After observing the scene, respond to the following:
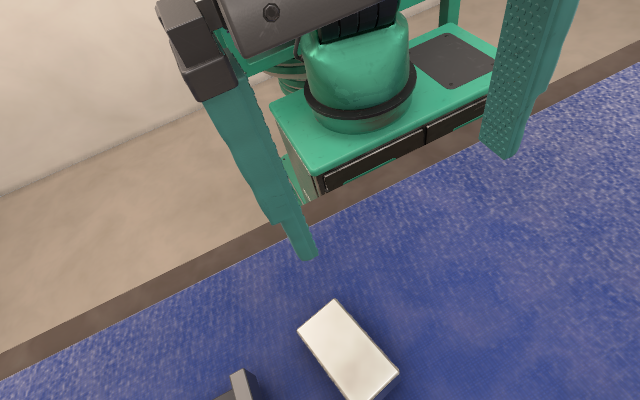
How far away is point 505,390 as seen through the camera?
0.995 ft

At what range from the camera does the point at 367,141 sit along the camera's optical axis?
53.9 cm

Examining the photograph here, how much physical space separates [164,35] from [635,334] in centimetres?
202.4

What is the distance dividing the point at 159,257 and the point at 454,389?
1.41m

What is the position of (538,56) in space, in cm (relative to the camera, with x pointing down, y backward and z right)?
(-6.7, -16.6, 10.3)

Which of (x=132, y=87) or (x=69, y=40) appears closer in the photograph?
(x=69, y=40)

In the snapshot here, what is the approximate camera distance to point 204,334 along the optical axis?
0.39m

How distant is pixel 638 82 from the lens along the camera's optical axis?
0.49 meters

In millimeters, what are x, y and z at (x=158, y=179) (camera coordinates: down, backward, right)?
(-103, -1782, -815)

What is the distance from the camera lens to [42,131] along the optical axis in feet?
5.99

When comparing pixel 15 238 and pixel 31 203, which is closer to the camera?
pixel 15 238

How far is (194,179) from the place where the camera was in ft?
5.67

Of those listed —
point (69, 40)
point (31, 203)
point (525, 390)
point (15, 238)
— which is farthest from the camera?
point (31, 203)

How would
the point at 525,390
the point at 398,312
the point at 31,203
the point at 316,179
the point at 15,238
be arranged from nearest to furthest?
the point at 525,390
the point at 398,312
the point at 316,179
the point at 15,238
the point at 31,203

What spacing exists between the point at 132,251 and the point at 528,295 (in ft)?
5.12

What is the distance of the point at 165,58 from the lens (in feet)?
6.02

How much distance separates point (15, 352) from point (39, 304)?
4.241 feet

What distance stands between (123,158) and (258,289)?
6.148 ft

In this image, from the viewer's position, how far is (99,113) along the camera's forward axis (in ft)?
6.18

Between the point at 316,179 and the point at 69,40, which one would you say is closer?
the point at 316,179

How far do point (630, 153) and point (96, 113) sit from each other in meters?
2.17

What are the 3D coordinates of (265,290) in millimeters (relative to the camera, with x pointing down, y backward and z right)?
(104, -407, -63)

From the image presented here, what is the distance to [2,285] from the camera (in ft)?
5.10
